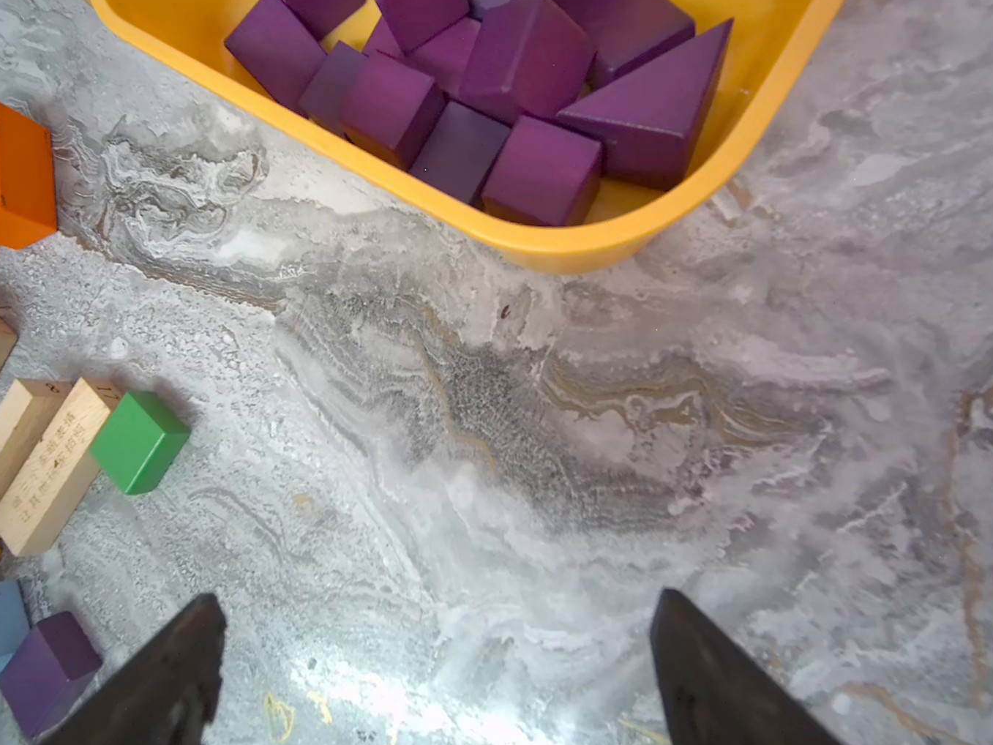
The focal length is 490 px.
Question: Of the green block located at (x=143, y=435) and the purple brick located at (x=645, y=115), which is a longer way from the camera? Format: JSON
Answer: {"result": "green block"}

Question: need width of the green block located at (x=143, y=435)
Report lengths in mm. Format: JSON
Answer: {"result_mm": 32}

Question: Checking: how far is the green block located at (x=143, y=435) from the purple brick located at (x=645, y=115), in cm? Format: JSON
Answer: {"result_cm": 21.9}

